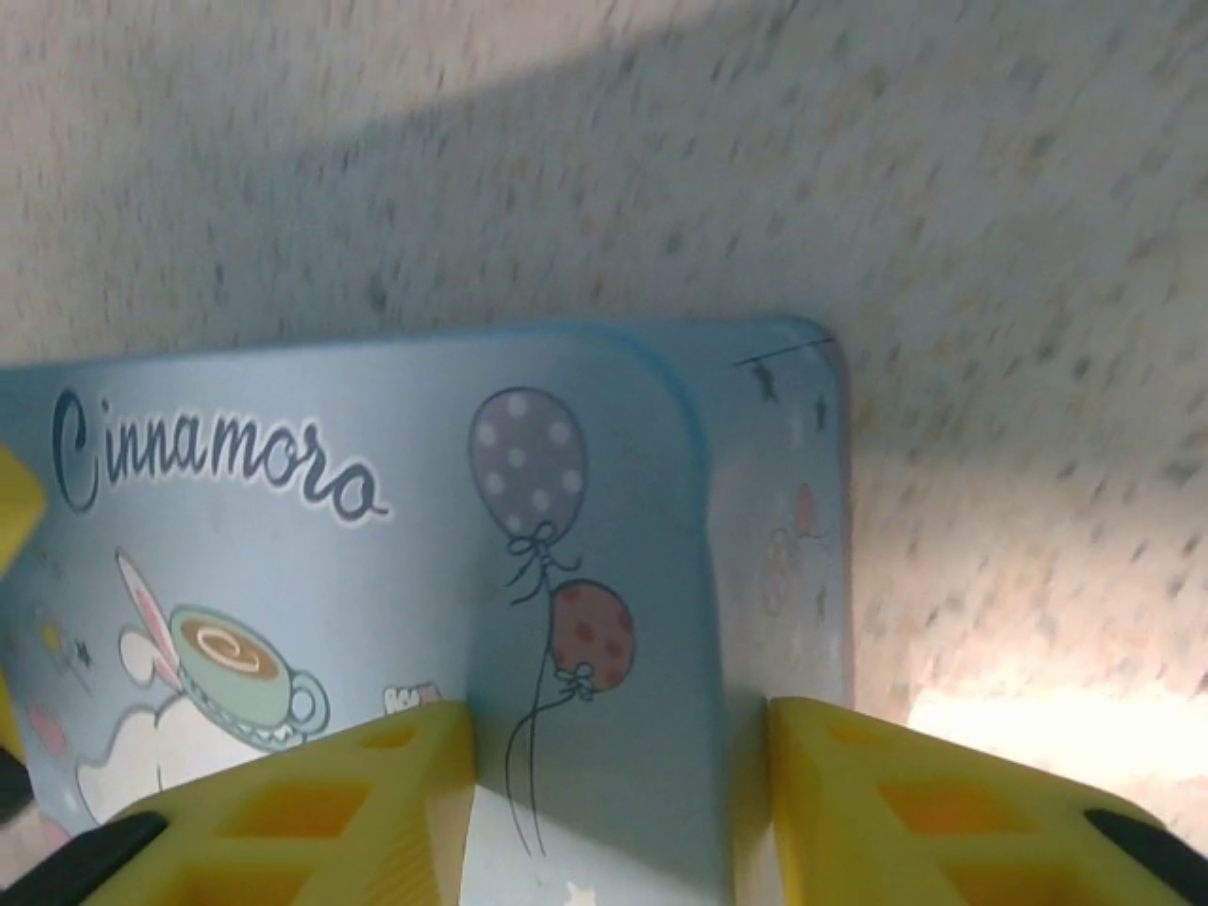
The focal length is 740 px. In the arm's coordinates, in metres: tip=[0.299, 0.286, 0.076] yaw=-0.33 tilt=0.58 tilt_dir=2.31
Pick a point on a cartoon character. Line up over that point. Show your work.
Cartoon character: pixel (240, 706)
Going straight down, the gripper lands at: (617, 735)
Offset right in the image ≈ -0.058 m
Offset up in the image ≈ -0.005 m, after correcting for the viewing angle (in raw pixels, the point is above the landing spot)
Image right, in the arm's axes = (cos(yaw), sin(yaw)) = (cos(-0.33), sin(-0.33)) = (0.946, -0.324)
Image up, in the arm's axes = (-sin(yaw), cos(yaw)) = (0.324, 0.946)
Move = offset right × image right + offset up × image up = -0.058 × (0.946, -0.324) + (-0.005) × (0.324, 0.946) = (-0.056, 0.014) m
Target = tip + move = (0.299, 0.286) + (-0.056, 0.014) = (0.243, 0.300) m
Length of the move = √((-0.056)² + 0.014²) = 0.058 m
Lined up before the move (within 0.02 m)? 0.058 ≥ 0.02, so no
